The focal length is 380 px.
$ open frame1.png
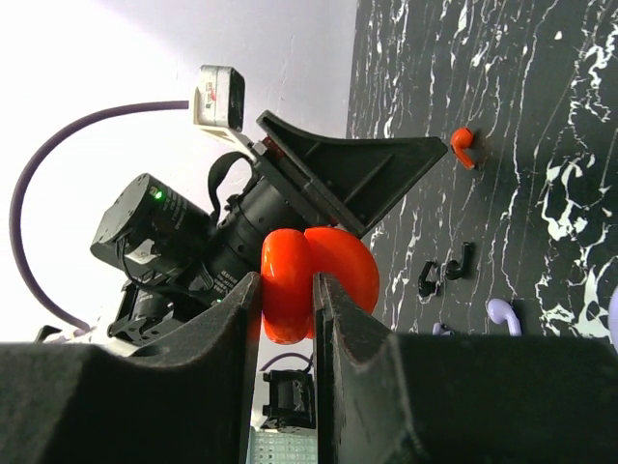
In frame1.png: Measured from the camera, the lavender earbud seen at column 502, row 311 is 22.9 cm away.
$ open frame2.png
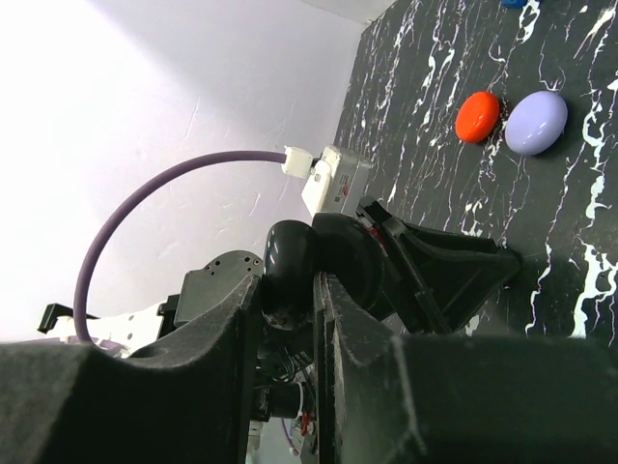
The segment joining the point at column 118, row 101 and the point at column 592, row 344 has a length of 93.0 cm.
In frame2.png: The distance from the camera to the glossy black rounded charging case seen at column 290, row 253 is 14.0 cm.
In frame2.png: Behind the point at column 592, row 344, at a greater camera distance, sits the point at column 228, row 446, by 4.3 cm.
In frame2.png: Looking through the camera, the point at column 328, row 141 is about 91.8 cm away.
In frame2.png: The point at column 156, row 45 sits 80.2 cm from the camera.
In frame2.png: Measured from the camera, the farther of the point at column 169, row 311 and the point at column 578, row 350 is the point at column 169, row 311.
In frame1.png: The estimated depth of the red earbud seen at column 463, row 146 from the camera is 28.2 cm.
